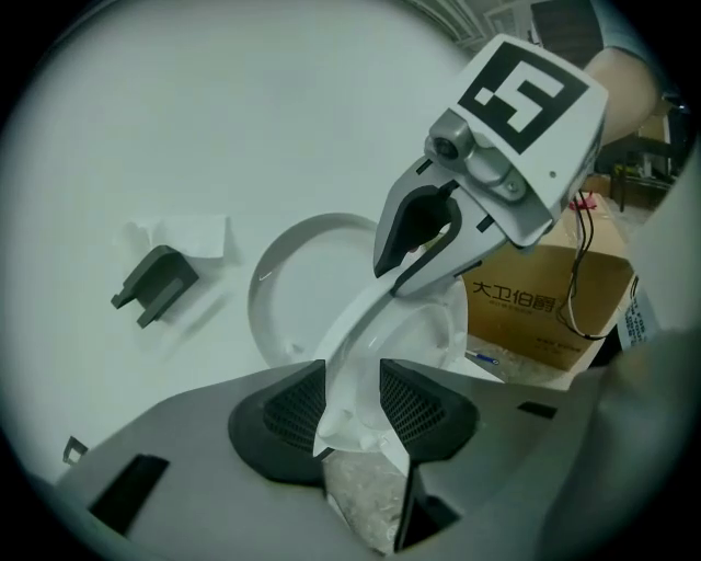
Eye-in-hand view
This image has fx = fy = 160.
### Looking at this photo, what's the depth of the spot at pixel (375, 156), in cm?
49.4

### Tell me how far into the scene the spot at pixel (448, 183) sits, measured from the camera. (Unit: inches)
4.0

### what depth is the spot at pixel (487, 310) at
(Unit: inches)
25.1

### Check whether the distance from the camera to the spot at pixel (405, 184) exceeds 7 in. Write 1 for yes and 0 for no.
0

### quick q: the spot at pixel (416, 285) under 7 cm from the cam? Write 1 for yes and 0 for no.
0

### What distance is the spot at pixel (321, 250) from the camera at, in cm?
29.8

